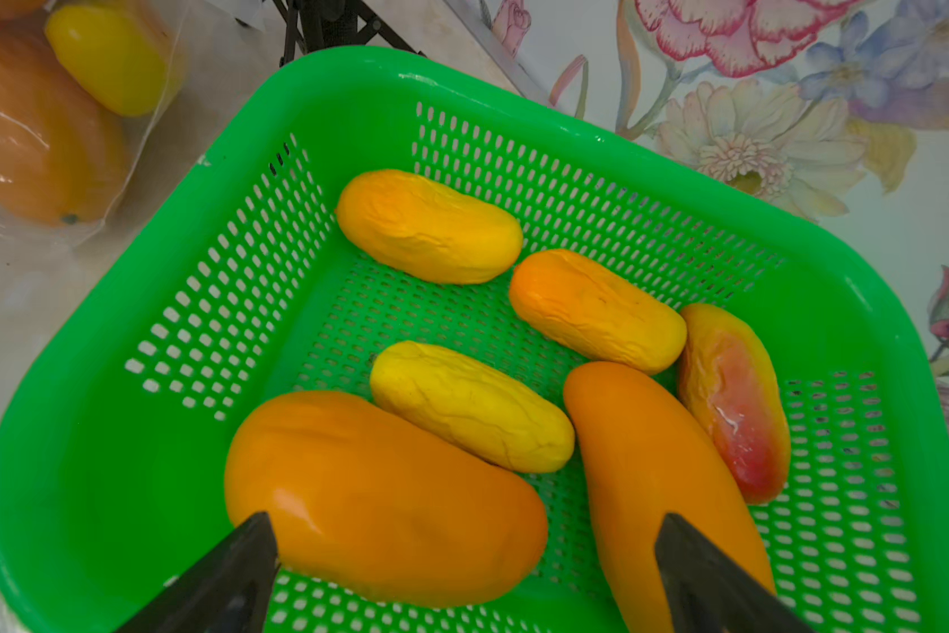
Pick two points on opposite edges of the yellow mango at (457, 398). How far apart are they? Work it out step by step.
Real span ≈ 11.3 cm
Edge pixels: (377, 358), (571, 455)
Span in the image = √((571 − 377)² + (455 − 358)²) = 217 px
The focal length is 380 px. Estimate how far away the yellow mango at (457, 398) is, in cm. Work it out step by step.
Depth = focal length × real span ÷ span in the image = 380 × 11.3 ÷ 217 = 19.8 cm
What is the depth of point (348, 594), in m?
0.151
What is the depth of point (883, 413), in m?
0.200
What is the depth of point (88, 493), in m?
0.123
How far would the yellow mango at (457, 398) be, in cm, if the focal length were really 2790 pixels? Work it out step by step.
Depth = focal length × real span ÷ span in the image = 2790 × 11.3 ÷ 217 = 145.3 cm
